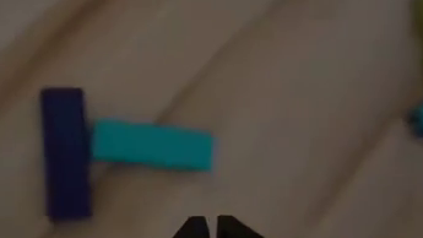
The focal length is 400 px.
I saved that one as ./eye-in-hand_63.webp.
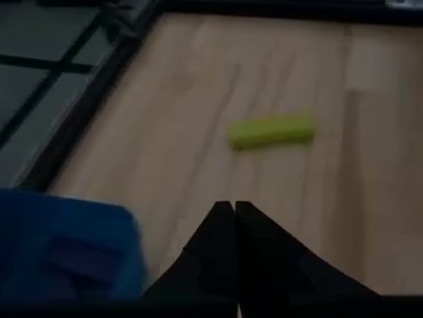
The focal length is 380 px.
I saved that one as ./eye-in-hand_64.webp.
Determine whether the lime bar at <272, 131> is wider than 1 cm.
Yes.
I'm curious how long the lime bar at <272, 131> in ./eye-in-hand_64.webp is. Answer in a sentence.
The maximum extent of the lime bar at <272, 131> in ./eye-in-hand_64.webp is roughly 7.8 cm.
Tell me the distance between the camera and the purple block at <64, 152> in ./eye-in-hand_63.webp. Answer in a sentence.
The estimated depth of the purple block at <64, 152> in ./eye-in-hand_63.webp from the camera is 22.4 cm.
